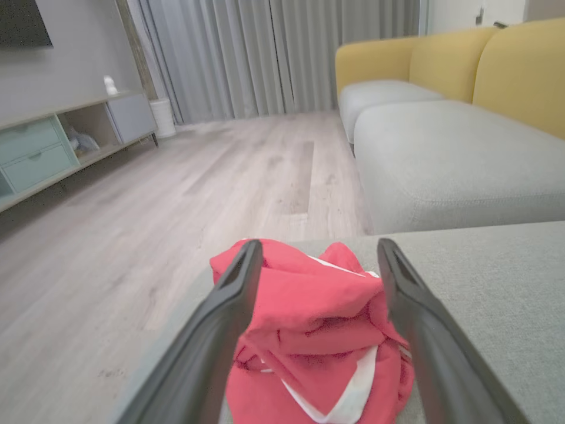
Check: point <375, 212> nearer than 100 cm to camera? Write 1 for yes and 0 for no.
1

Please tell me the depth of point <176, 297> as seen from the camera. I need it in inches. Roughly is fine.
38 in

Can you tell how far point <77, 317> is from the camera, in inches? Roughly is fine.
38 in

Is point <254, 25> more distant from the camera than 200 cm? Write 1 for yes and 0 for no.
1

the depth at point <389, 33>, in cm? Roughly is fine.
308 cm

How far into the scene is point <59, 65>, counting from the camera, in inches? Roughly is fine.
90 in

